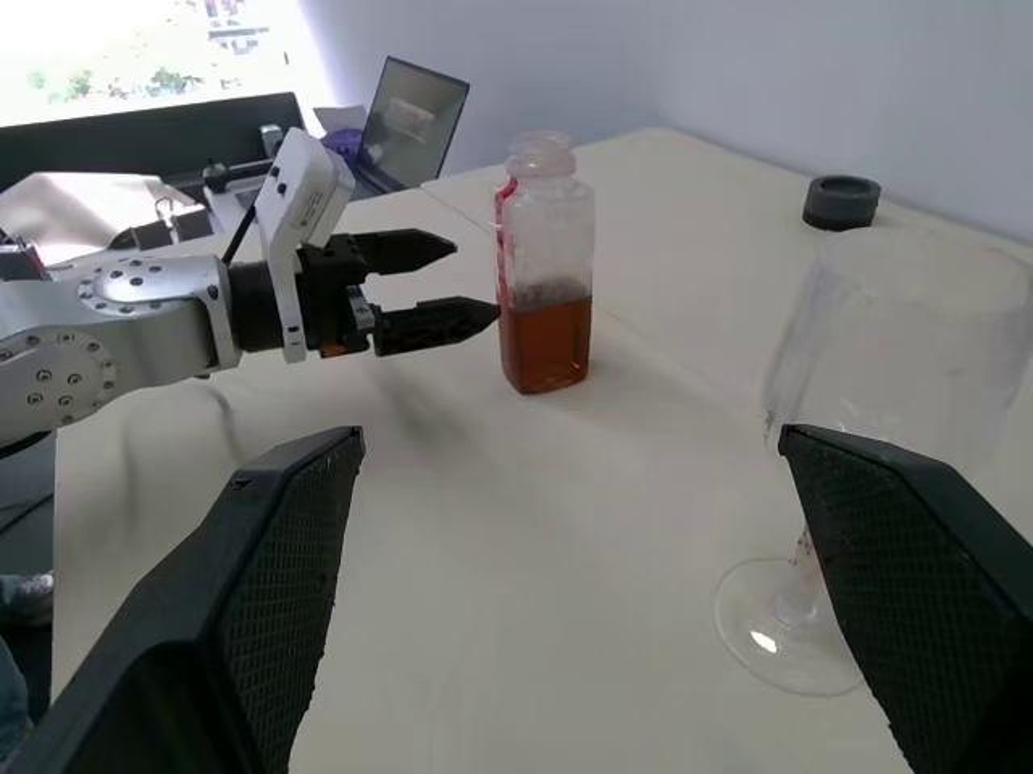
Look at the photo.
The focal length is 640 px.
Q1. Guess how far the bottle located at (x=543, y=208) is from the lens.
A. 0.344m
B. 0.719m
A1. A

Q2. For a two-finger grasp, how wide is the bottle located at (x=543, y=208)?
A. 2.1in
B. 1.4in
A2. A

